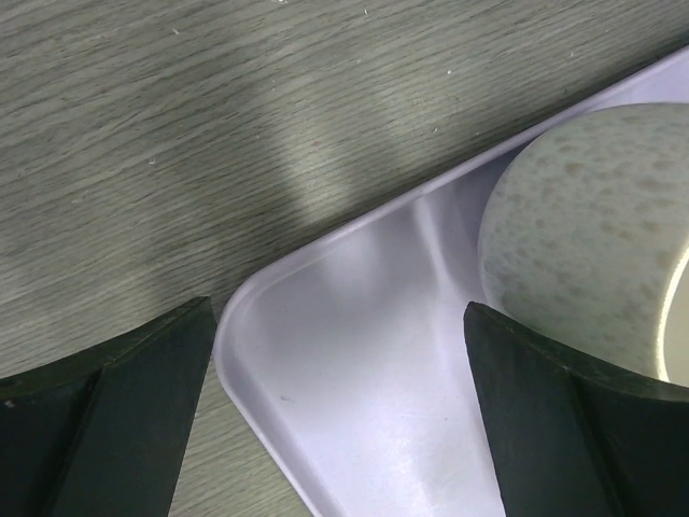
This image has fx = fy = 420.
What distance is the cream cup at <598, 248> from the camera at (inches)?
About 4in.

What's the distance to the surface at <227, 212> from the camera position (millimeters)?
Roughly 153mm from the viewpoint.

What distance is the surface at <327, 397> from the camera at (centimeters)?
About 18cm from the camera.

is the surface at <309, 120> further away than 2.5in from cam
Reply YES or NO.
YES

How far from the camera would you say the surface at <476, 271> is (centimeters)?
Estimated at 18cm.

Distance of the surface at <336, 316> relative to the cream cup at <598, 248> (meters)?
Somewhere around 0.10m.

